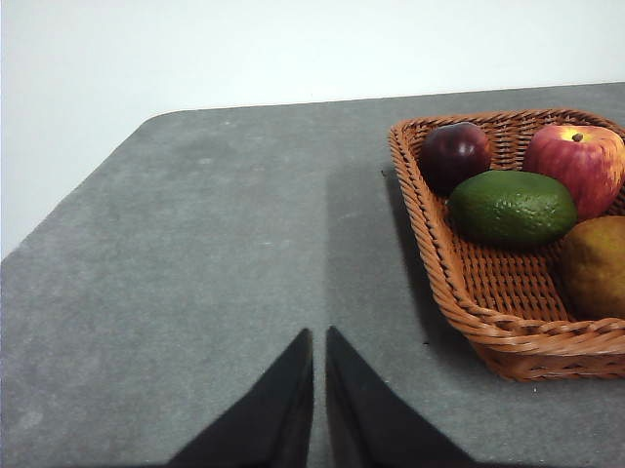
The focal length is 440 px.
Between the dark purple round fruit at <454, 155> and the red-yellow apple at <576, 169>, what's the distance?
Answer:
about 3.5 in
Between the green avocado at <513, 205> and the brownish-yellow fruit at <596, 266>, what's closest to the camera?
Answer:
the brownish-yellow fruit
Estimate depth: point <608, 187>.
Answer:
about 12.5 in
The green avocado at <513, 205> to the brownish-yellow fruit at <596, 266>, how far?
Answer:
about 2.6 in
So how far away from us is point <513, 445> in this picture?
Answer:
about 8.4 in
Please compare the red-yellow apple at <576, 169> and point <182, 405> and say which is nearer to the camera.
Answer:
point <182, 405>
